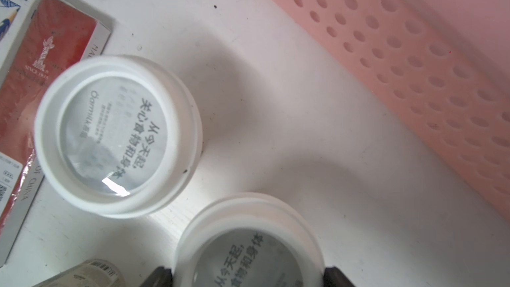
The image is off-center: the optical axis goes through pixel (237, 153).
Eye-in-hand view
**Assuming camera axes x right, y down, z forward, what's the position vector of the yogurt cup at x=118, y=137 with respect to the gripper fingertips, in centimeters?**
(-5.8, -5.7, 0.8)

